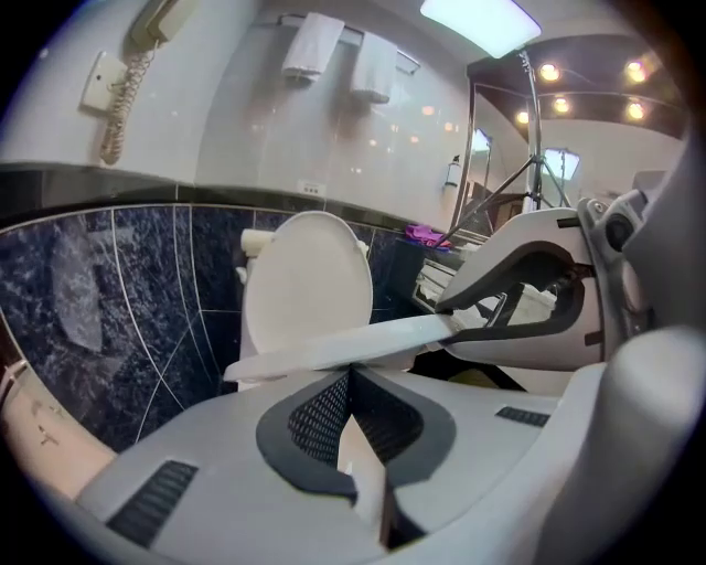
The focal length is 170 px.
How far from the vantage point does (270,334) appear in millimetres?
408

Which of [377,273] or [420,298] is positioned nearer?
[420,298]

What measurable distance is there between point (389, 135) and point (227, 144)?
589 mm

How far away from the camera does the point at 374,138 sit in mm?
521

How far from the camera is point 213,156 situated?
1.207ft

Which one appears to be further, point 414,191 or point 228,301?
point 414,191

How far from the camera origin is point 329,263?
447 mm

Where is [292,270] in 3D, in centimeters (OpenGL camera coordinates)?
(-14.4, 2.5, -41.2)

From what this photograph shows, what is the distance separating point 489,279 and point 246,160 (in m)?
0.656

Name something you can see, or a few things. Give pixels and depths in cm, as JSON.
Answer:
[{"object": "toilet seat", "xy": [309, 283], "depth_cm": 43.4}]

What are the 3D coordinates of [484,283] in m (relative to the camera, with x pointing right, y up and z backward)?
(0.085, -0.001, -0.088)

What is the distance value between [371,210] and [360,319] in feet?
1.397

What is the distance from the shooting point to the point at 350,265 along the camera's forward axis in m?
0.468

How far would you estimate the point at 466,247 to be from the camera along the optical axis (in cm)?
67.2

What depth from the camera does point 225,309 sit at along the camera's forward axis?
0.579 metres

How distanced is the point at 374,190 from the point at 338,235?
31.7 centimetres

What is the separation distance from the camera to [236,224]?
0.486m

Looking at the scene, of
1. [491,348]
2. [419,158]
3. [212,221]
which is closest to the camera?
[491,348]
